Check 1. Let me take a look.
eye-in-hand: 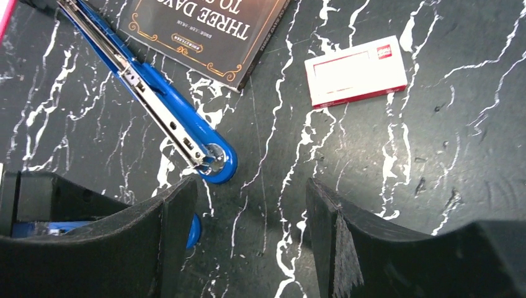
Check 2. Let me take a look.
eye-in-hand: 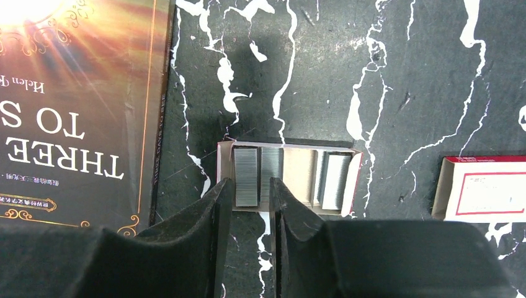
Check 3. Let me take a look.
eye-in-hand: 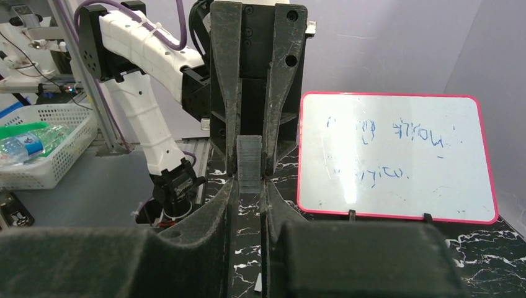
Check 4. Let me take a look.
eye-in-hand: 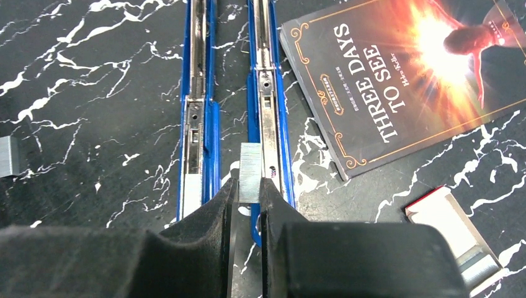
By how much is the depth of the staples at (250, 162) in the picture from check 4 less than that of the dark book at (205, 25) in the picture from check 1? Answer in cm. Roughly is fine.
10

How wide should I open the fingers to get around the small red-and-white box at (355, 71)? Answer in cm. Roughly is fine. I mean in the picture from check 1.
4

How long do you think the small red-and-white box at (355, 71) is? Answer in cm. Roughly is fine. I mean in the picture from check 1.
7

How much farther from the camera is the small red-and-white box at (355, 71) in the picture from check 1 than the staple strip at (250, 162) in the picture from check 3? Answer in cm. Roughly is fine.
6

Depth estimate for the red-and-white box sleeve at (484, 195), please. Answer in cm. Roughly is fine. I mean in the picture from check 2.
15

